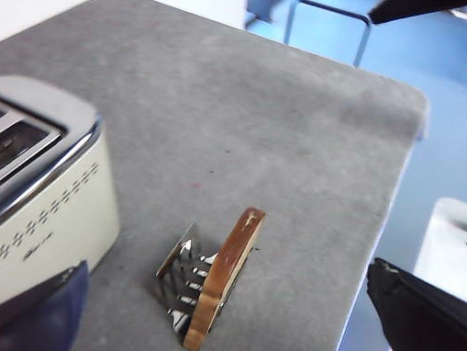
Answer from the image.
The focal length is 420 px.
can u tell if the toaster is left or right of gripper left
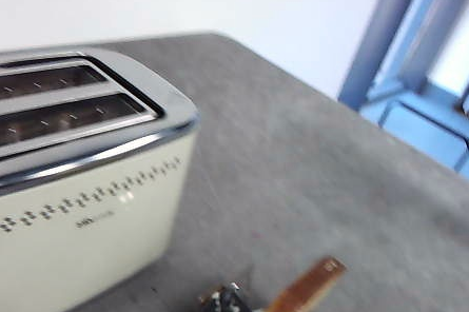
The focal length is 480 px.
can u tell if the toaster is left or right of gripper left
